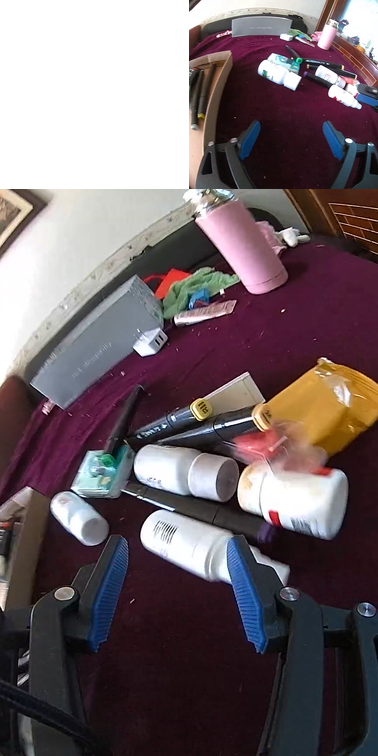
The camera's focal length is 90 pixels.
Question: What's the camera's distance to the green cloth @ <294, 32>?
(A) 0.240 m
(B) 0.134 m
(C) 0.771 m
(D) 0.430 m
Answer: D

Question: Estimate the real-world distance between the pink flask @ <327, 36> and the wooden ledge @ <360, 58>.
(A) 1.059 m
(B) 0.637 m
(C) 1.761 m
Answer: B

Question: Which has the larger distance to the camera, the maroon cloth @ <283, 110> or the white charger @ <286, 37>?
(A) the maroon cloth
(B) the white charger
Answer: B

Question: What's the range from the camera to the grey box @ <261, 27>?
(A) 0.560 m
(B) 0.183 m
(C) 0.982 m
(D) 0.320 m
Answer: D

Question: What's the length of the vector from pixel <322, 73> to the white charger @ <286, 37>?
(A) 0.149 m
(B) 0.269 m
(C) 0.082 m
Answer: B

Question: Depth estimate for the pink flask @ <327, 36>, please.
(A) 0.535 m
(B) 0.333 m
Answer: B

Question: Give the depth of the wooden ledge @ <360, 58> relative to the camera.
(A) 0.372 m
(B) 0.607 m
(C) 0.989 m
(D) 1.612 m
Answer: B

Question: Can you measure the green cloth @ <294, 32> to the maroon cloth @ <283, 110>?
(A) 0.492 m
(B) 1.077 m
Answer: A

